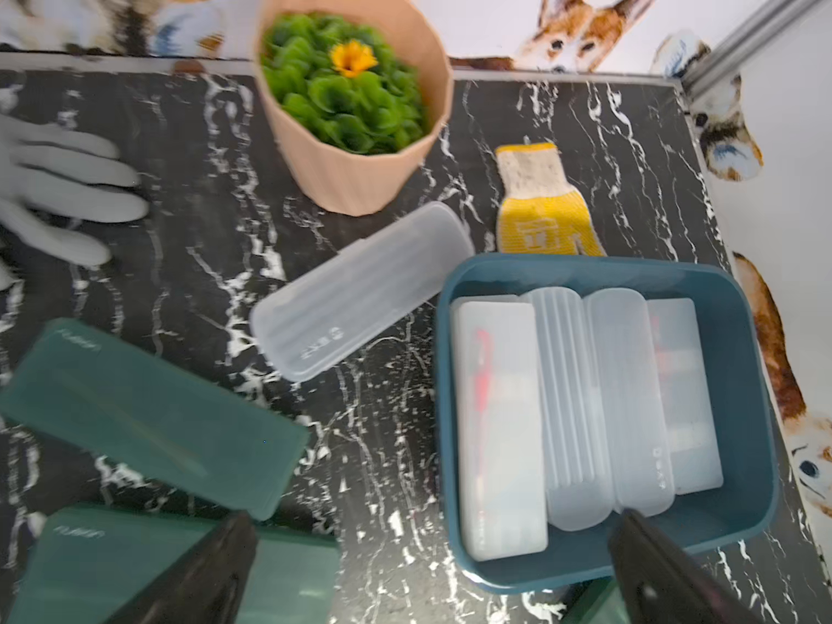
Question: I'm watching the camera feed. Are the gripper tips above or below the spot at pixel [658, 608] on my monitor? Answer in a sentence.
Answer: The gripper tips appear above the spot at pixel [658, 608] in the 2D image.

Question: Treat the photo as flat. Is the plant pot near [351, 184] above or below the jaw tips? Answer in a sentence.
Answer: In the photo, the plant pot near [351, 184] is above the jaw tips.

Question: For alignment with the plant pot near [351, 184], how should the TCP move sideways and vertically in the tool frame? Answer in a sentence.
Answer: To point right at the plant pot, I need to shift 6.5cm to the left and 4.9cm up.

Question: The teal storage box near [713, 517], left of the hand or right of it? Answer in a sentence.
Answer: Horizontally, the teal storage box near [713, 517] is offset from the gripper to the right.

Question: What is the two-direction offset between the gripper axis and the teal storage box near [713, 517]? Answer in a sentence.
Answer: Aligning the claw with the teal storage box near [713, 517] in the gripper frame takes 28.4cm to the right and 24.9cm down.

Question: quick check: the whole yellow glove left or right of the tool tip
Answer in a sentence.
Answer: From the hand's current position, the whole yellow glove is to the right.

